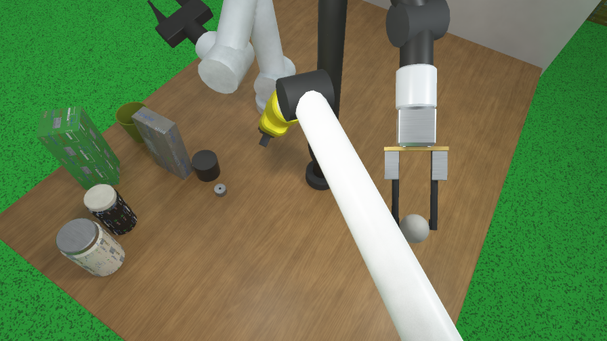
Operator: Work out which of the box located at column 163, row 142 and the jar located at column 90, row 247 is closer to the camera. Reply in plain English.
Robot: The nearer one is the jar.
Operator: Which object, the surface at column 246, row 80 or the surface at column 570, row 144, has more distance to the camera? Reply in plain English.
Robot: It's the surface at column 570, row 144.
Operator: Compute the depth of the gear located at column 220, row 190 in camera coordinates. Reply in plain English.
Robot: I'd say 85.2cm.
